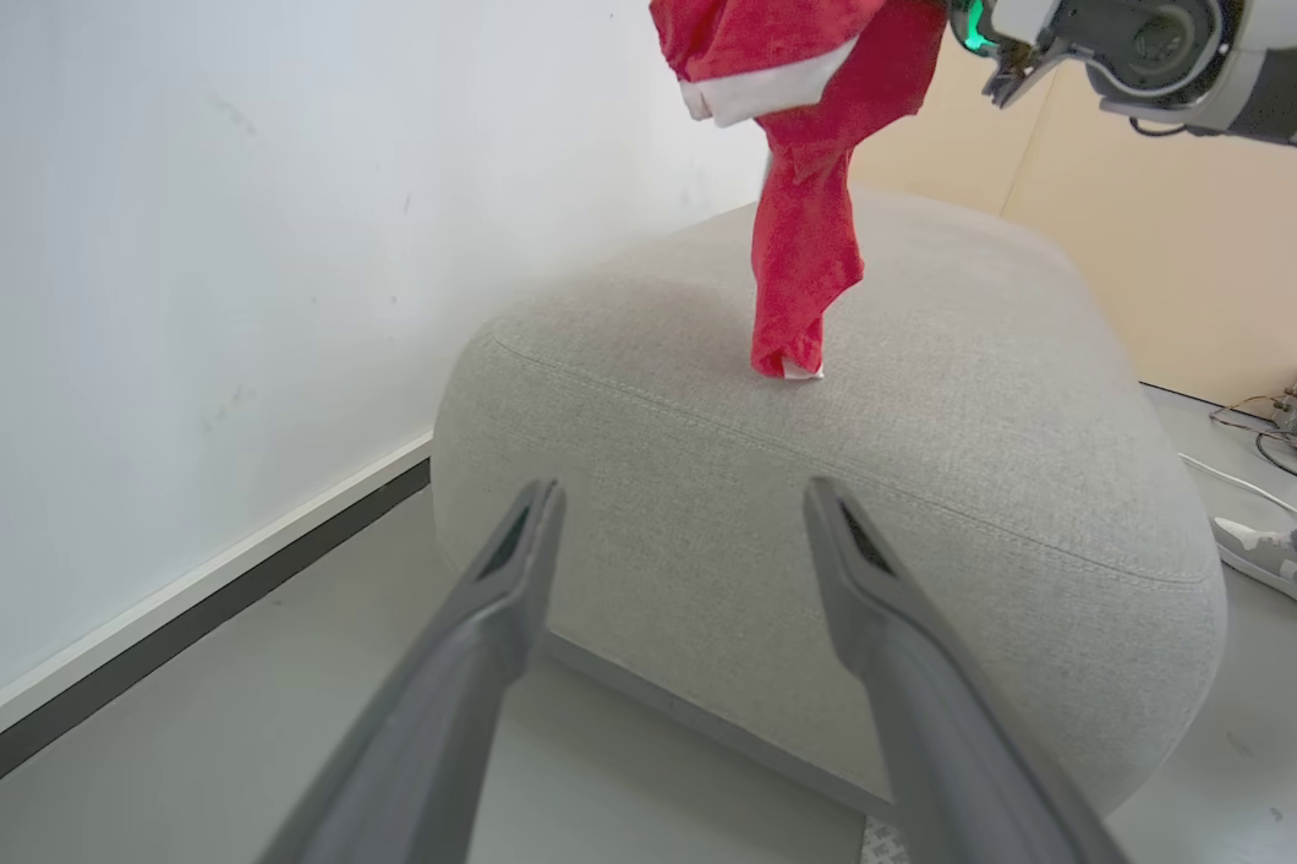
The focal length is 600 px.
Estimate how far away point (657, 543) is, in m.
0.39
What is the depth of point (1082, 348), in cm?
49.3
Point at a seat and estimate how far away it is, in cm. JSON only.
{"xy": [962, 497], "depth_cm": 34.3}
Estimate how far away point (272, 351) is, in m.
0.52
